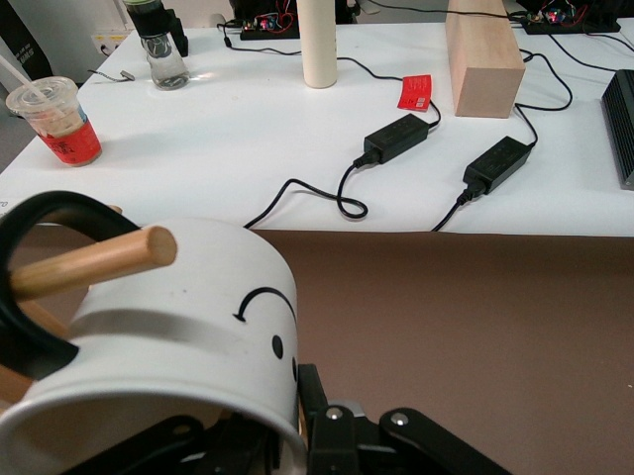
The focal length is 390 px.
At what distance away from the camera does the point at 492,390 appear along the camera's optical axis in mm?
380

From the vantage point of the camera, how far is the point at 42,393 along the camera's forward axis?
0.101 metres

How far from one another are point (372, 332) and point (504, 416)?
0.149 m

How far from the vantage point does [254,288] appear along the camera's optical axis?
0.147 metres

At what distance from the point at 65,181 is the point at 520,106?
80.4 centimetres

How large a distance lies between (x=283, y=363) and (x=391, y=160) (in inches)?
20.87

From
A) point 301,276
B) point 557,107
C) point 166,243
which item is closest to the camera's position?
point 166,243

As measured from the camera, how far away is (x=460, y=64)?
68.3 centimetres

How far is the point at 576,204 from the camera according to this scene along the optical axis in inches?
21.40

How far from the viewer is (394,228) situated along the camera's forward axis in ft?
1.737

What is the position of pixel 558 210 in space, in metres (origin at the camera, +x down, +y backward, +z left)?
(-0.045, -0.538, -0.337)

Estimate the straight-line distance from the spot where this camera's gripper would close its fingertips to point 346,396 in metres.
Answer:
0.242

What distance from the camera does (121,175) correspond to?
0.626m

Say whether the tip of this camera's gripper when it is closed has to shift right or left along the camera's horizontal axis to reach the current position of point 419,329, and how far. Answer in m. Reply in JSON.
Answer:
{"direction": "right", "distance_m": 0.121}

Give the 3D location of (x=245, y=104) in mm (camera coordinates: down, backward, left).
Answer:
(-267, -743, 145)

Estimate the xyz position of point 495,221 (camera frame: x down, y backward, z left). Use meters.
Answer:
(-0.029, -0.531, -0.244)

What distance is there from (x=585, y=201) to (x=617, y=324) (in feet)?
0.672

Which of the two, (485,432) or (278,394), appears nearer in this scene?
(278,394)

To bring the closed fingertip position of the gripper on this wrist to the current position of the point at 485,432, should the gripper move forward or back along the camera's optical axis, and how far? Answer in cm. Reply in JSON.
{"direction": "forward", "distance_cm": 19.3}

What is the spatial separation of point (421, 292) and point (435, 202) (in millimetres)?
163

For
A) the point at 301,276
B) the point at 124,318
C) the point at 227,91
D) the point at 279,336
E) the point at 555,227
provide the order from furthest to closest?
the point at 227,91, the point at 555,227, the point at 301,276, the point at 279,336, the point at 124,318

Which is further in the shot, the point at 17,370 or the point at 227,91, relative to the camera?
the point at 227,91

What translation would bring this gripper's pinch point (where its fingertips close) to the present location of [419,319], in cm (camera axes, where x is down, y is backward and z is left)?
(2.5, -26.9, -12.3)

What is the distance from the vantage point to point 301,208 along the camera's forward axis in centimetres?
56.2

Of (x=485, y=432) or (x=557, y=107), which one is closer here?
(x=485, y=432)

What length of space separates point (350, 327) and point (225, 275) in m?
0.310

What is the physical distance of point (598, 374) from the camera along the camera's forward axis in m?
0.385
